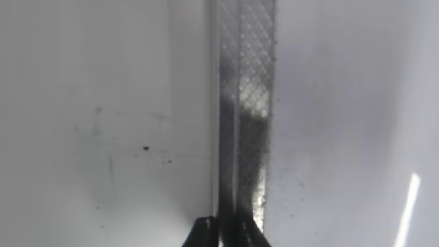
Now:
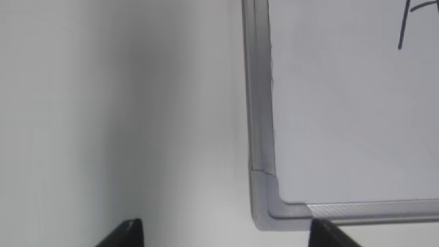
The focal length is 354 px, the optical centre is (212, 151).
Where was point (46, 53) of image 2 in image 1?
out of view
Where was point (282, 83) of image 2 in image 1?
out of view
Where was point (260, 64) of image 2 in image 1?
out of view
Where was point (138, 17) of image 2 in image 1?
out of view
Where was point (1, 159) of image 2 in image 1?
out of view
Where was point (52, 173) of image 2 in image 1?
out of view
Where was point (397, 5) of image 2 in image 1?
out of view
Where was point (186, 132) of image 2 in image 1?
out of view
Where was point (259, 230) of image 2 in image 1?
out of view
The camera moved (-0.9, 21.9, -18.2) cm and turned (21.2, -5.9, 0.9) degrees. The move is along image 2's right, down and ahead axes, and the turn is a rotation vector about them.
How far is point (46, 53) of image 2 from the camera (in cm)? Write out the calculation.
Match in image 1: out of view, so can't triangulate
Depth ≈ 28.4 cm
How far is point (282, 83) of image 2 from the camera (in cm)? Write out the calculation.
Match in image 1: out of view, so can't triangulate
Depth ≈ 28.2 cm
